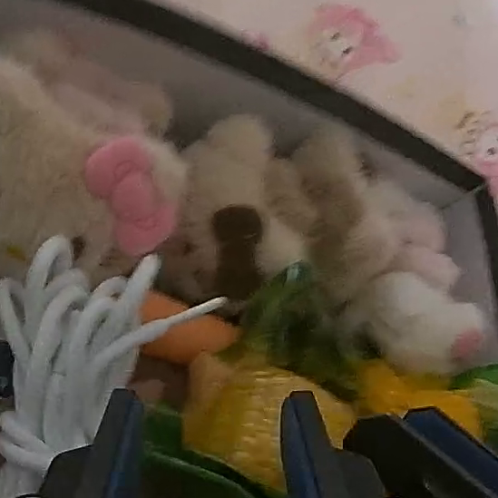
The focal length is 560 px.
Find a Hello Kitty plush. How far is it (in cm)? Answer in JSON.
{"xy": [18, 170], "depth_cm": 14.5}
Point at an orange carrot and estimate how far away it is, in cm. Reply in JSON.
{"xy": [209, 334], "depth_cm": 18.8}
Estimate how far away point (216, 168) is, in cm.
20.4
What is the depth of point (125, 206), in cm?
15.6
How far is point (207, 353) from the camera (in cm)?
18.5
